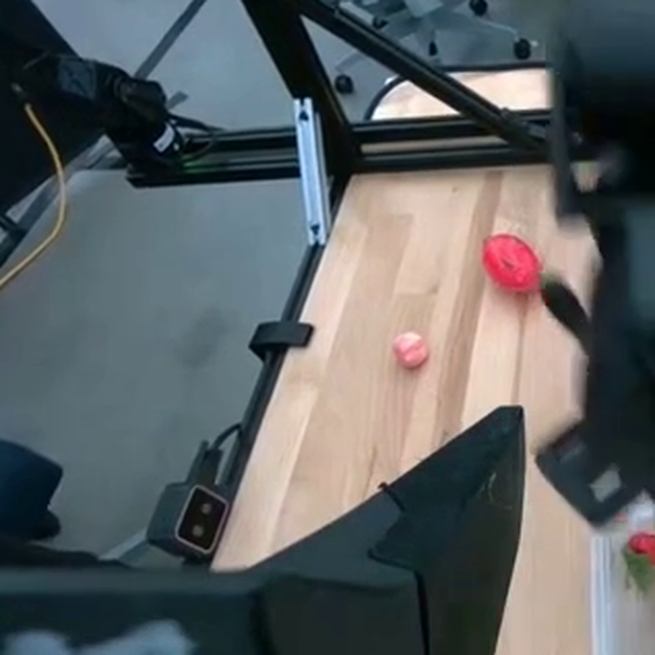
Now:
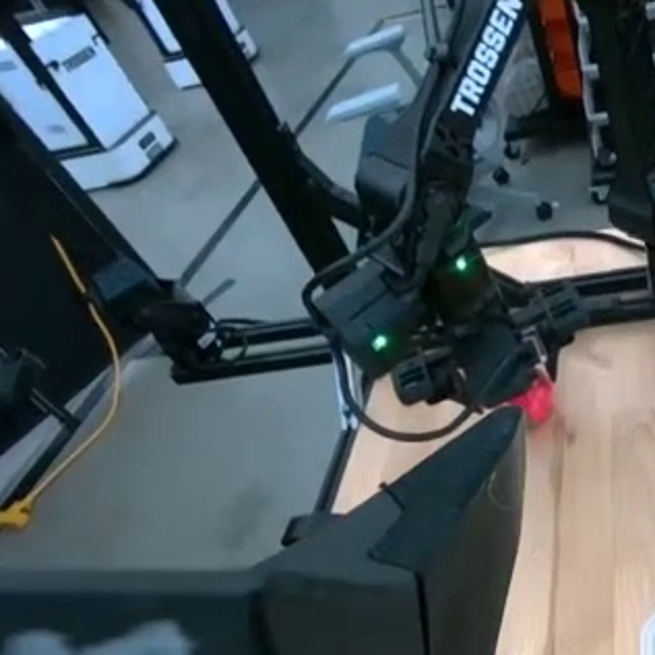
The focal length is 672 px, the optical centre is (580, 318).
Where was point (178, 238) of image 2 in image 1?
[121, 39]
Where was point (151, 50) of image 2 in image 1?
out of view
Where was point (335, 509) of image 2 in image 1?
[303, 319]
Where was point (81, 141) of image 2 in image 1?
out of view
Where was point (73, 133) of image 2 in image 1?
out of view
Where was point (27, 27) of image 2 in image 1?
out of view
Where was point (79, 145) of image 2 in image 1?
out of view
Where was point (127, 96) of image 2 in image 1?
out of view
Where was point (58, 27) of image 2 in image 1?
out of view
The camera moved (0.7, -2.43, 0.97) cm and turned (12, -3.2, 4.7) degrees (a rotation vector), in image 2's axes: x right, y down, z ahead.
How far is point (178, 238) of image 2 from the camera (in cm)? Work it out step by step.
In image 1: (121, 39)
Lens distortion: small
Corrected for the turn = (121, 39) rotated by (-12, 3.2, -4.7) degrees = (183, 232)
Parallax in y = 232 - 238 = -6 px, too small to triangulate
Estimated depth ≈ 297.8 cm
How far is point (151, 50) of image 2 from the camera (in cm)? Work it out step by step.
In image 1: out of view, so can't triangulate
Estimated depth ≈ 477.6 cm
